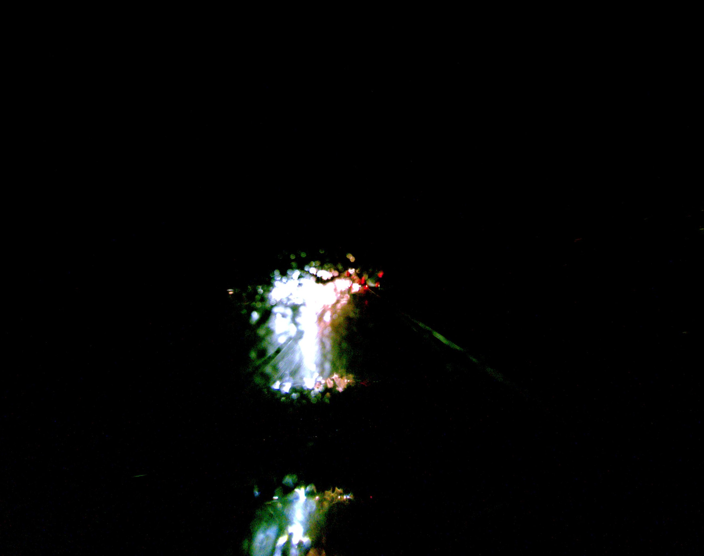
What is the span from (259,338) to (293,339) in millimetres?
979

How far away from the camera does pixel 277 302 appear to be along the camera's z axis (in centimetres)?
1556

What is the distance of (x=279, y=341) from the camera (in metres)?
6.54

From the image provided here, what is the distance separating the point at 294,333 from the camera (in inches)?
277

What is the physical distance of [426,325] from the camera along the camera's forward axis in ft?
26.4

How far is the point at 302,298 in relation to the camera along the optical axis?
15.8m

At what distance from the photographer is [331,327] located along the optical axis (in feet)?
26.9

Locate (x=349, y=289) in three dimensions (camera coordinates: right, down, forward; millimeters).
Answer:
(-635, 1137, 22609)

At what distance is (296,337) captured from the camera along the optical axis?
22.5ft

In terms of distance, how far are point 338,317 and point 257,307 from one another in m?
6.23

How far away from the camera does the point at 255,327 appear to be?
8.27m

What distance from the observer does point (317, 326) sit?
8467 millimetres

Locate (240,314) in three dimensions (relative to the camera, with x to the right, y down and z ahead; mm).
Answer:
(-4949, 1593, 11208)

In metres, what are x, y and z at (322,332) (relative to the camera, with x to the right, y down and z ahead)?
(-0.97, 1.58, 7.44)
